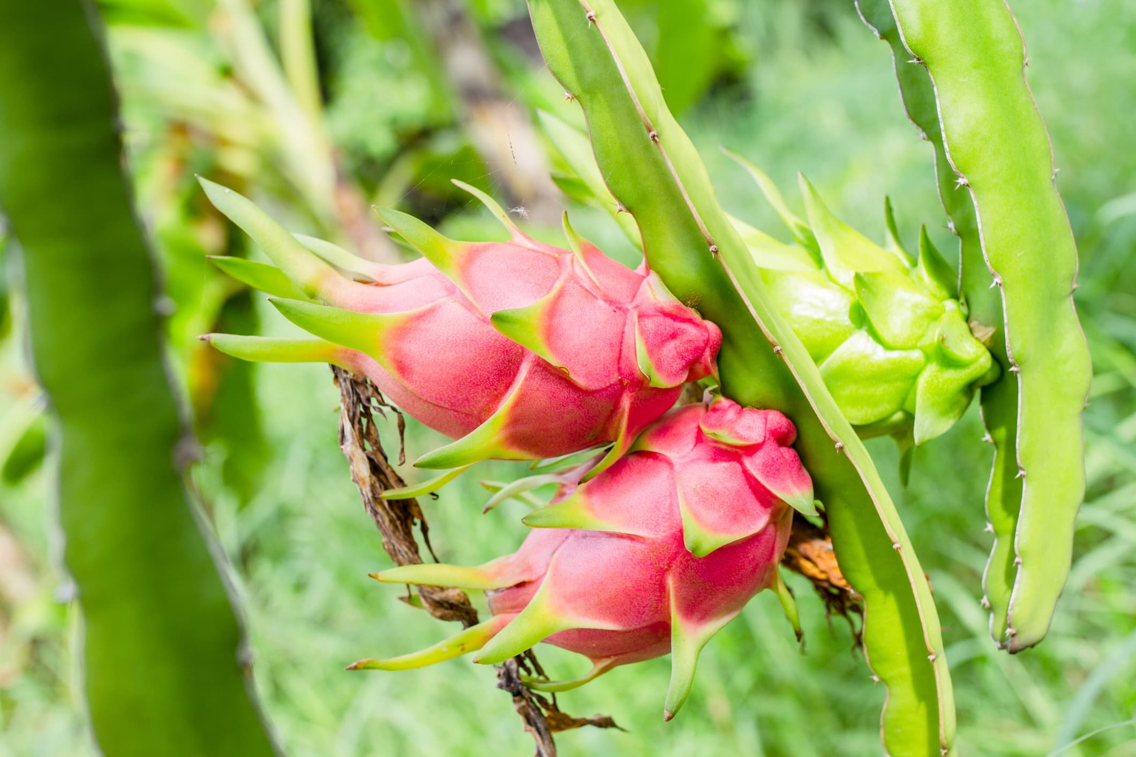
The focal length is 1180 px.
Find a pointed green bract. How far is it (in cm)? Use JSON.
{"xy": [438, 648], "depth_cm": 34.0}
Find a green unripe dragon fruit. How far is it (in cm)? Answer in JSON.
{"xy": [875, 320], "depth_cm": 37.0}
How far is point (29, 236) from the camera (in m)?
0.451
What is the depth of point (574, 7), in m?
0.324
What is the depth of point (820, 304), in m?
0.376
